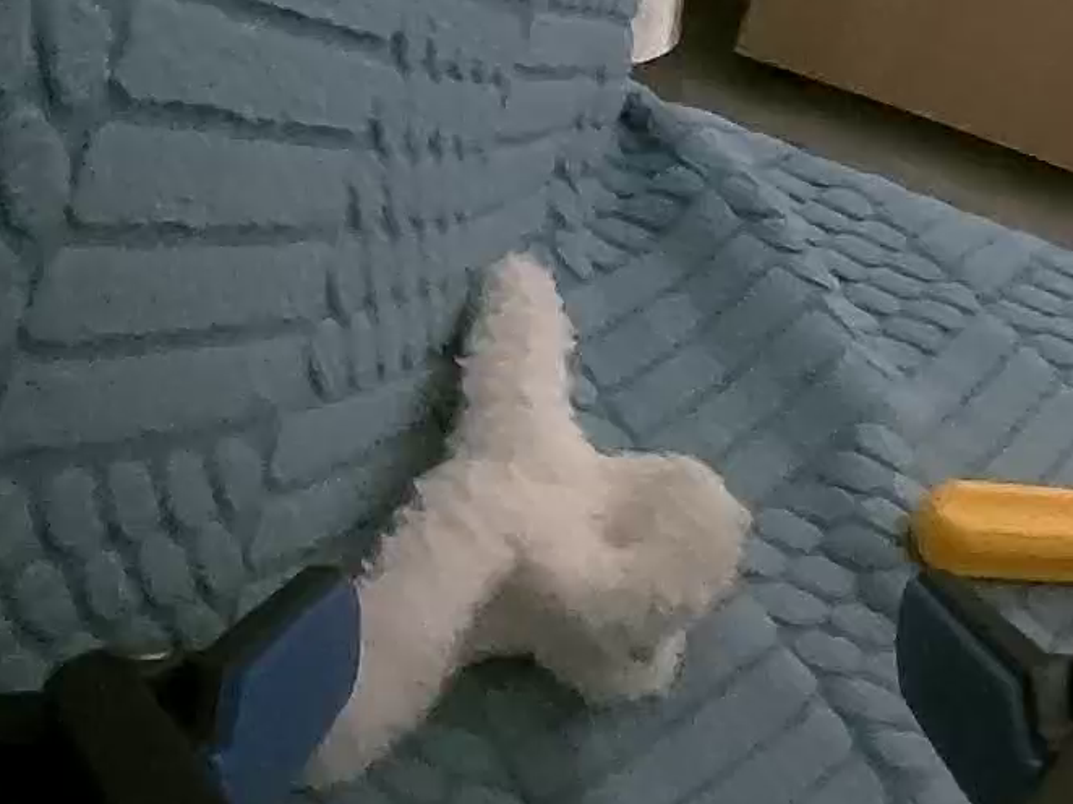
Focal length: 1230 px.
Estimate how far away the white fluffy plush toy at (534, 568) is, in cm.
20.5
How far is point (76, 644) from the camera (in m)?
0.13
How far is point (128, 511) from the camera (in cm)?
12.9
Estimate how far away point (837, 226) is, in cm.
30.3
